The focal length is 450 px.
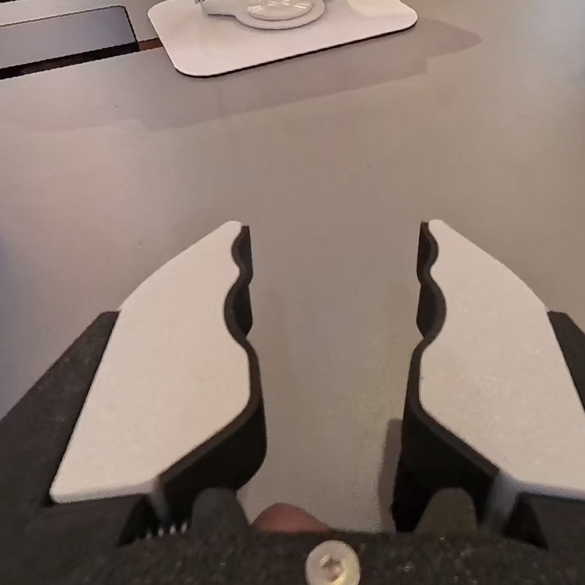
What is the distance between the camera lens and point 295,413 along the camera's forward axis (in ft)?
0.617

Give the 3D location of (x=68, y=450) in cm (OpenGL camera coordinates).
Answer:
(-3.2, -2.2, -7.1)

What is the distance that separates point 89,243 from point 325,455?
17.2 cm

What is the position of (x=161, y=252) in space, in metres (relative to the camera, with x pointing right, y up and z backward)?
(-0.068, 0.023, -0.249)

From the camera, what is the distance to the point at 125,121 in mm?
328

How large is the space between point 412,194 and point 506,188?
5.6 cm

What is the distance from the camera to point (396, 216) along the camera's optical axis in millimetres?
246

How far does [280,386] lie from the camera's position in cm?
19.6

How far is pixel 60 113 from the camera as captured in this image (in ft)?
1.119

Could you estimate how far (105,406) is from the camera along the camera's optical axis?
0.077 meters

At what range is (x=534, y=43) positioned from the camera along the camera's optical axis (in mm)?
349

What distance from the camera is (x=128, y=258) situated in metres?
0.248

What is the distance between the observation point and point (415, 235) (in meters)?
0.236

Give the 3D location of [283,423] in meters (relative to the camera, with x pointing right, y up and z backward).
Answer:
(-0.002, -0.051, -0.186)
